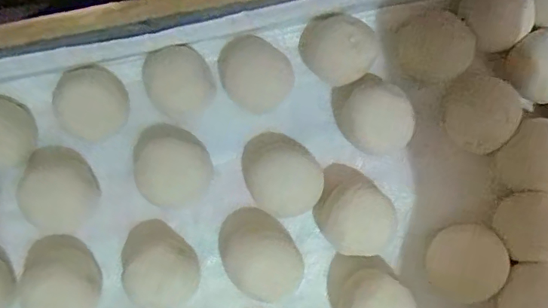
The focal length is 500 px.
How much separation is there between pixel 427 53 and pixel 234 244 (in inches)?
8.46

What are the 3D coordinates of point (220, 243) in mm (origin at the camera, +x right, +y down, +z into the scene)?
(-41, 70, 390)

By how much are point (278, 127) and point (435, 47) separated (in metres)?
0.141

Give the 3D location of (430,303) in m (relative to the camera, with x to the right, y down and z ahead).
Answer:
(0.115, 0.110, 0.360)

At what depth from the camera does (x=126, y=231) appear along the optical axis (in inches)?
15.83

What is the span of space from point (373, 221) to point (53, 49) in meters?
0.275

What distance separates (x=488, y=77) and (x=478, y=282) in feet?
0.510

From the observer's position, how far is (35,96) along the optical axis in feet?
1.363

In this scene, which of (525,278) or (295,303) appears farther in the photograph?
(295,303)

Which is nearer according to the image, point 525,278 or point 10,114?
point 525,278

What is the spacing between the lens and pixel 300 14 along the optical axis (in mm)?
394

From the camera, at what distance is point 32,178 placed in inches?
14.93

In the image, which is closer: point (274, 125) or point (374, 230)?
point (374, 230)

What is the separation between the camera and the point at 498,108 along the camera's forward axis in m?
0.377

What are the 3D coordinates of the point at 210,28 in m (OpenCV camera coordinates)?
(-0.049, -0.097, 0.393)

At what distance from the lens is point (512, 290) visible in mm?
340

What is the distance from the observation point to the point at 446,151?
0.386 metres

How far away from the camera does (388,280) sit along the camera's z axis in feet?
1.108

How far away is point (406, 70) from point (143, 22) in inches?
8.22

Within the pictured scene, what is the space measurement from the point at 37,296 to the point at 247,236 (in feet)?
0.531

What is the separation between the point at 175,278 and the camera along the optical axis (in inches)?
14.13
